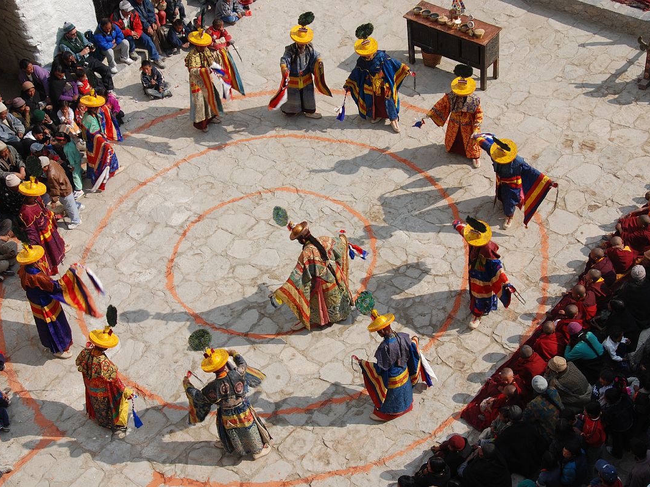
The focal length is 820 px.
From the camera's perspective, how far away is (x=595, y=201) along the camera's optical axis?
45.5 ft

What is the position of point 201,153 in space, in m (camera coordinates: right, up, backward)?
(-2.32, 1.69, -15.40)

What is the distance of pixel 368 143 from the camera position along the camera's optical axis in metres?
15.4

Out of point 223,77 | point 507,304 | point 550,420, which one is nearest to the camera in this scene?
point 550,420

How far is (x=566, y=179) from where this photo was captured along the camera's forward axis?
1431cm

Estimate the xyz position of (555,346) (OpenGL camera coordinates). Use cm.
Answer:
(301, -135, -1072)

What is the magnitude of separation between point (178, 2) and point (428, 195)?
24.5 ft

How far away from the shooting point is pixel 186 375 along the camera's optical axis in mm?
11399

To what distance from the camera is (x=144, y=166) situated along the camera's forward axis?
597 inches

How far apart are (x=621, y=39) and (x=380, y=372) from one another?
1044 centimetres

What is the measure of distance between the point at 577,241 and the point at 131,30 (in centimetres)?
999

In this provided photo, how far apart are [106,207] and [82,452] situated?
4926mm

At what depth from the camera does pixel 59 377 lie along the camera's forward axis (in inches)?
470

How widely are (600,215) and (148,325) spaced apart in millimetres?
7564

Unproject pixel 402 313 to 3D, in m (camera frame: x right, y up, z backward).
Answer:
(1.17, -1.06, -12.41)

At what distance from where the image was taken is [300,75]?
15.3m

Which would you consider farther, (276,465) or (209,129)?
(209,129)

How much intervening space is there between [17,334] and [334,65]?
335 inches

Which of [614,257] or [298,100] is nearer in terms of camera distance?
[614,257]

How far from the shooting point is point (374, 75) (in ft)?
49.1

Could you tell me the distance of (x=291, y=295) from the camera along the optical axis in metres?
11.6

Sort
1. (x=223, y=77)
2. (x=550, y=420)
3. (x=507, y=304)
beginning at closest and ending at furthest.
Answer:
(x=550, y=420) < (x=507, y=304) < (x=223, y=77)

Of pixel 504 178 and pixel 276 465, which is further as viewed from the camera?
pixel 504 178
